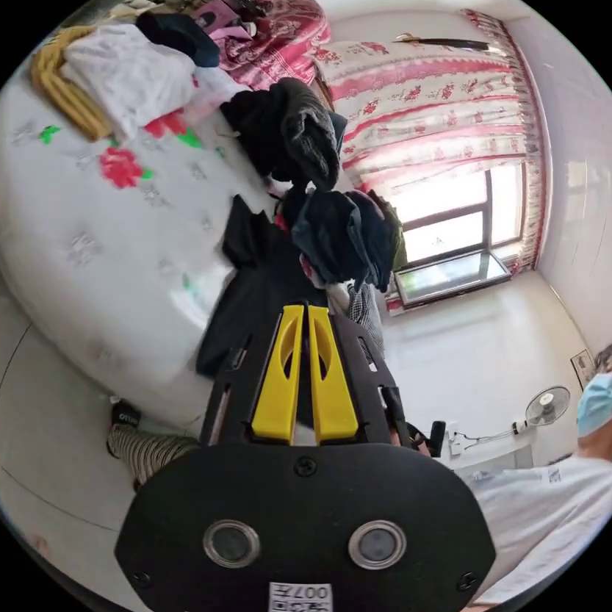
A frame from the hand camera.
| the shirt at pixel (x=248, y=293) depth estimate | 0.5 meters |
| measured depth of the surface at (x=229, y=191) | 0.6 meters |
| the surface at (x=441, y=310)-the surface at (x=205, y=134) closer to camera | the surface at (x=205, y=134) |
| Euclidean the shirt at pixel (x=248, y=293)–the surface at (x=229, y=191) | 0.3 meters |
